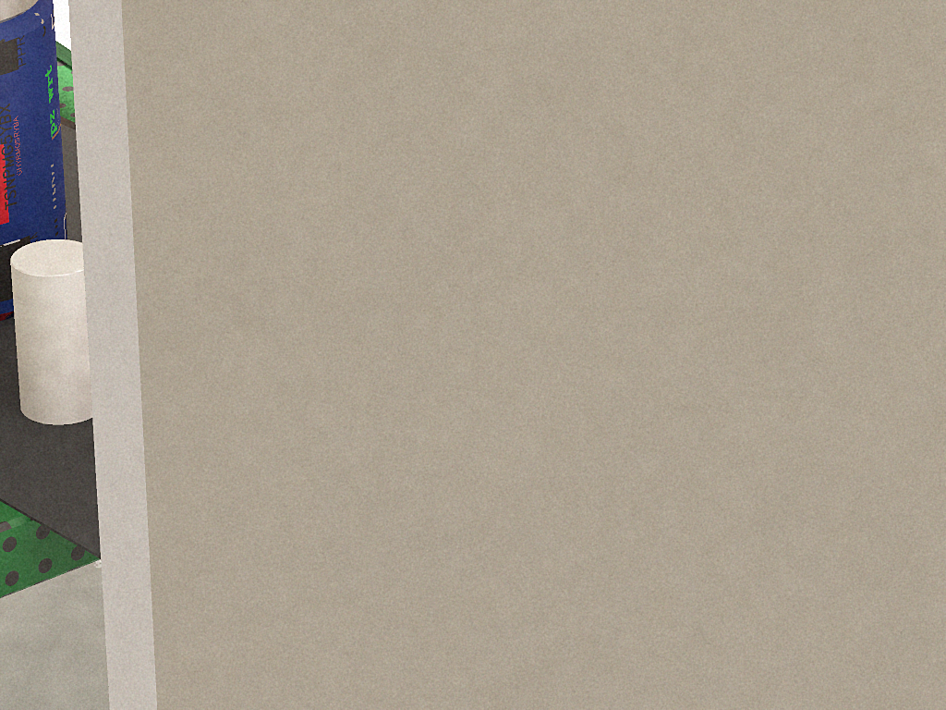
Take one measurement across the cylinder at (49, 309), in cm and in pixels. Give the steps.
True span ≈ 6.6 cm
Endpoints: (45, 240), (56, 424)
Span in pixels = √((56 - 45)² + (424 - 240)²) = 184 px
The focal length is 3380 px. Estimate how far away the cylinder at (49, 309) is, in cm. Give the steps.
Distance = focal length × true span / span in pixels = 3380 × 6.6 / 184 = 121.2 cm
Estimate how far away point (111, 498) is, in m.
0.746
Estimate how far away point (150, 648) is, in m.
0.753
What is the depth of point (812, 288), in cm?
85.3
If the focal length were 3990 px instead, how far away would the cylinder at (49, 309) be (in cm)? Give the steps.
Distance = focal length × true span / span in pixels = 3990 × 6.6 / 184 = 143.1 cm
